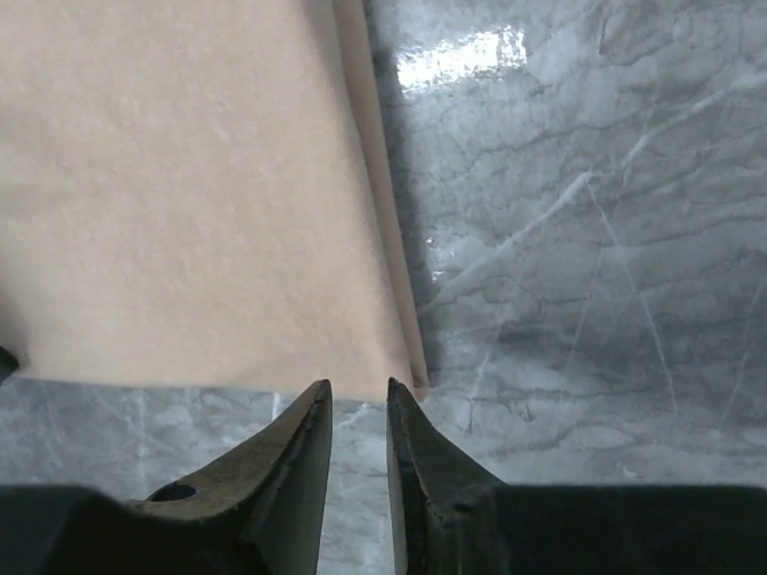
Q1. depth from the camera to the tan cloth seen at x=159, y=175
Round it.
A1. 0.19 m.

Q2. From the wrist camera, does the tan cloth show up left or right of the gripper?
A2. Left.

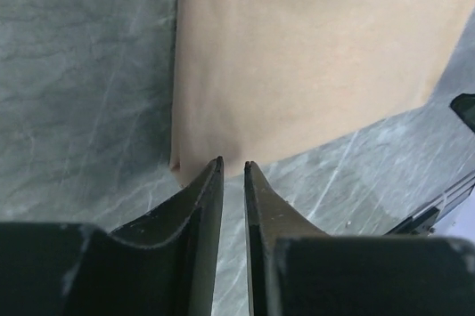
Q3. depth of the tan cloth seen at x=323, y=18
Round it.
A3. 0.17 m.

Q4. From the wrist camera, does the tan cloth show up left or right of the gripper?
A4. Right.

